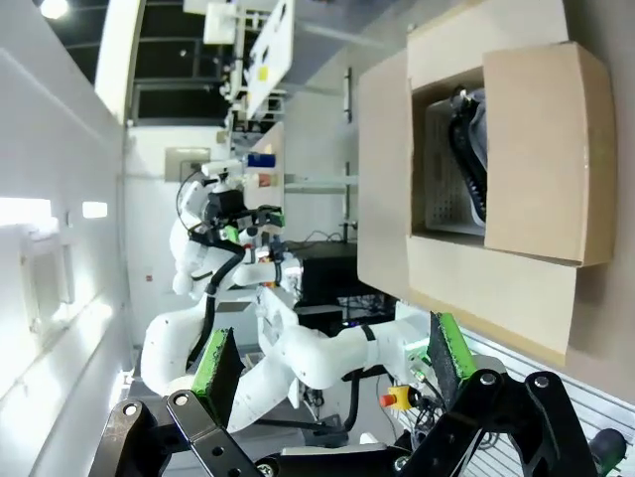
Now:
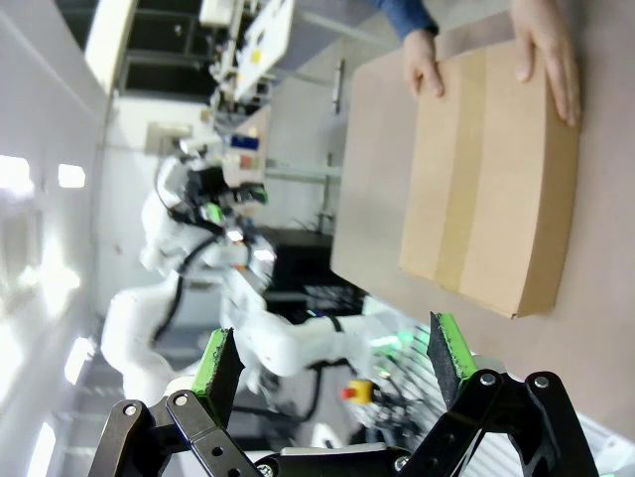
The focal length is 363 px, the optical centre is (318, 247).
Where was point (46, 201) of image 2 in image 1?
[71, 235]
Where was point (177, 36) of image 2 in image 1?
[183, 60]
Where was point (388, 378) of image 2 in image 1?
[425, 380]
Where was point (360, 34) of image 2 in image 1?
[364, 40]
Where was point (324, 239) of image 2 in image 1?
[351, 249]
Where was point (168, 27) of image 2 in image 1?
[173, 52]
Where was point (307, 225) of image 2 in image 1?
[331, 236]
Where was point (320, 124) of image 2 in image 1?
[335, 134]
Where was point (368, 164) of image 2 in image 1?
[383, 170]
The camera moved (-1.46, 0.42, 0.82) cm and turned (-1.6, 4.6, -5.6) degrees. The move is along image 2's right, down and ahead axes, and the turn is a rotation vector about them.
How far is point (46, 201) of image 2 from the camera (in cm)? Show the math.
In image 1: (71, 235)
Lens distortion: too large to triangulate
Depth ≈ 259.1 cm
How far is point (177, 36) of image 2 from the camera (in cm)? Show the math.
In image 1: (183, 60)
Lens distortion: too large to triangulate
Depth ≈ 492.1 cm
